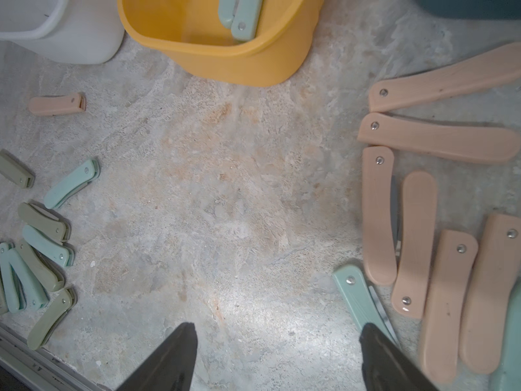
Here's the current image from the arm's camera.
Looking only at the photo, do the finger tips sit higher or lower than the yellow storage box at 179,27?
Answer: In the photo, the finger tips appear lower than the yellow storage box at 179,27.
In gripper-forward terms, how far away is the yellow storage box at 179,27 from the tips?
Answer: Estimated 22.6 cm.
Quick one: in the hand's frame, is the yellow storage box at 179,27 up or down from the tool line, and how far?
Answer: Move the gripper 14.2 cm up.
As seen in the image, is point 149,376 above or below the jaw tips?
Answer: In the image, point 149,376 is below the jaw tips.
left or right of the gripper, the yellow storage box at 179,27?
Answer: Left, that's it.
